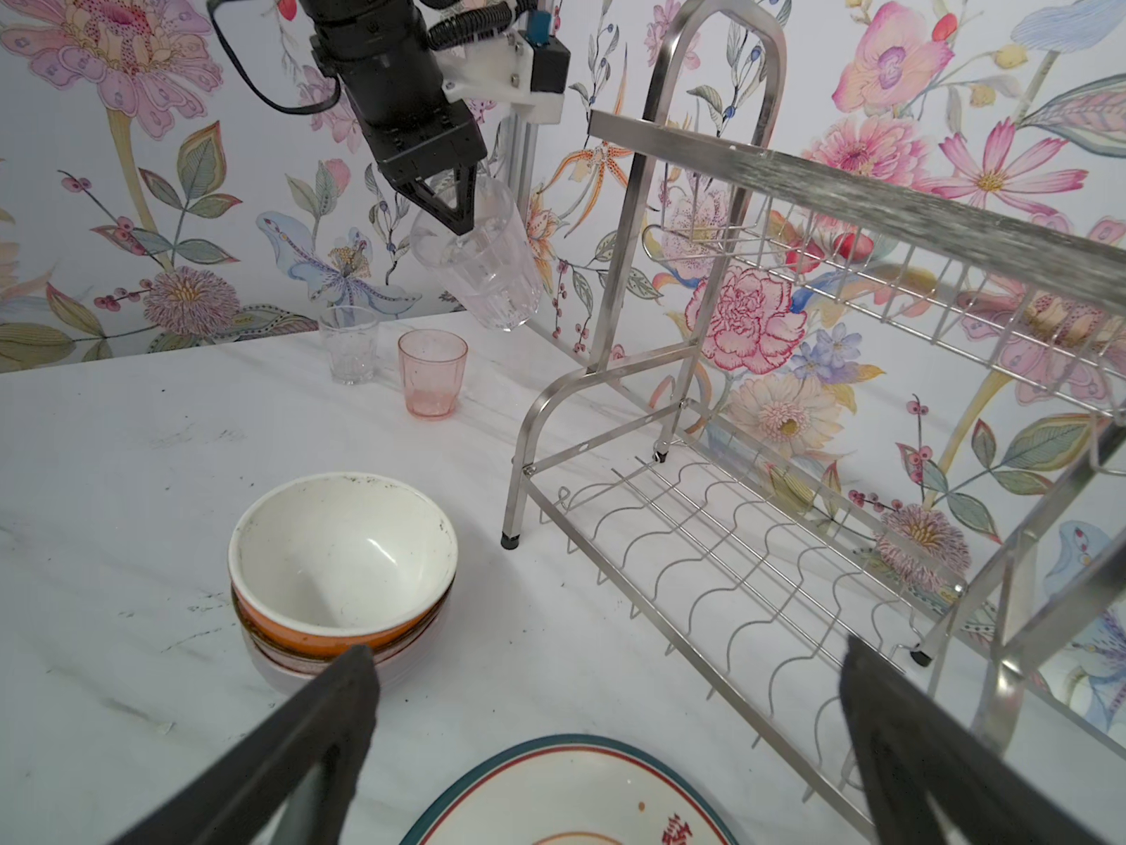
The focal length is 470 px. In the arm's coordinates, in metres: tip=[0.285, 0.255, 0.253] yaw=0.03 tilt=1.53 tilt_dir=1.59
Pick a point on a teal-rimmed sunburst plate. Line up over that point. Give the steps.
Teal-rimmed sunburst plate: pixel (568, 790)
Going straight down, the gripper lands: below the picture
Gap right in the picture: about 0.034 m
Gap up in the picture: about 0.076 m
Picture right, in the arm's axes = (cos(yaw), sin(yaw)) = (cos(0.03), sin(0.03)) = (1.000, 0.030)
Picture up, in the arm's axes = (-sin(yaw), cos(yaw)) = (-0.030, 1.000)
Move = gap right * picture right + gap up * picture up = 0.034 * (1.000, 0.030) + 0.076 * (-0.030, 1.000) = (0.032, 0.077) m
Target = tip + move = (0.285, 0.255) + (0.032, 0.077) = (0.317, 0.332) m
Length of the move = sqrt(0.032^2 + 0.077^2) = 0.083 m
Lined up before the move (within 0.02 m)? 0.083 >= 0.02, so no
